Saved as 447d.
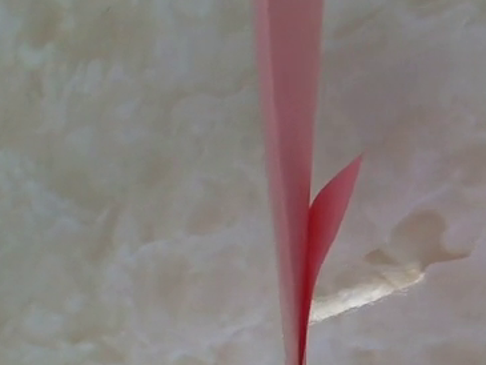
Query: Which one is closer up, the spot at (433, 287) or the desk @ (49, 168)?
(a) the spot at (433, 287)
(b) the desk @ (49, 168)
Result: (a) the spot at (433, 287)
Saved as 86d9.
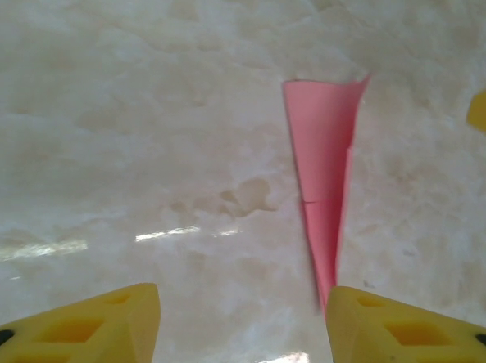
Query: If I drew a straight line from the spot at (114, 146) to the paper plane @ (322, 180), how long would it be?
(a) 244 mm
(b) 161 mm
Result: (b) 161 mm
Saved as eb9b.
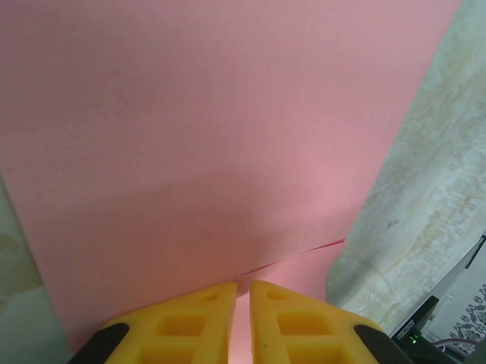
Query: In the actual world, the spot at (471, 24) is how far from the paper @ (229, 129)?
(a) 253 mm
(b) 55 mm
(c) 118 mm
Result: (c) 118 mm
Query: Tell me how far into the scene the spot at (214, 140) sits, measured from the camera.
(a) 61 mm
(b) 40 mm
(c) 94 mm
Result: (a) 61 mm
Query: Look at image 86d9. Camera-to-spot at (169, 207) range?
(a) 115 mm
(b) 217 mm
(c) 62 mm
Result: (b) 217 mm
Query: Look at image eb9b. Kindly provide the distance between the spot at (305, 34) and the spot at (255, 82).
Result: 16 mm
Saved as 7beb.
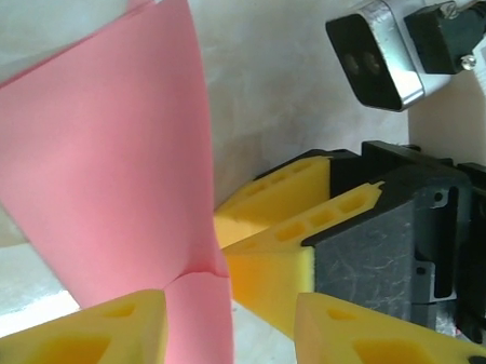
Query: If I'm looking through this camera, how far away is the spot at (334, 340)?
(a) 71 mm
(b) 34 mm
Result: (a) 71 mm
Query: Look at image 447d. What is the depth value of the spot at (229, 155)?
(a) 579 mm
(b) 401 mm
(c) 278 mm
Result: (c) 278 mm
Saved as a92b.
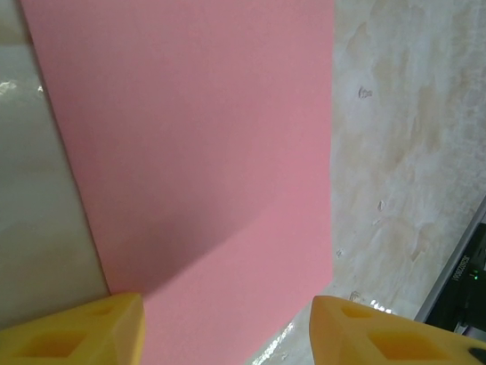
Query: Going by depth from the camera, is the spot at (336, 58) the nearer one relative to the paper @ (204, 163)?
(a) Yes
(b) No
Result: (b) No
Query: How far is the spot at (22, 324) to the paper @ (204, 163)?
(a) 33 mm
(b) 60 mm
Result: (b) 60 mm
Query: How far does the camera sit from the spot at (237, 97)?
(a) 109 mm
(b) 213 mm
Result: (a) 109 mm
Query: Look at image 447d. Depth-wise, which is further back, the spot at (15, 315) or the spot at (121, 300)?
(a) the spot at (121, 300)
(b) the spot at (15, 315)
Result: (b) the spot at (15, 315)
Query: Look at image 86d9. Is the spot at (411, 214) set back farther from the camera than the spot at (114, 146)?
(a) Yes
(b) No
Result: (a) Yes
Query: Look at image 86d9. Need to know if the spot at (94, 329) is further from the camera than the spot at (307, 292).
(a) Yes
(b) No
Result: (b) No
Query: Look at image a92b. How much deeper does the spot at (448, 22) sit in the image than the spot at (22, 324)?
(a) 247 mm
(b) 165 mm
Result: (b) 165 mm
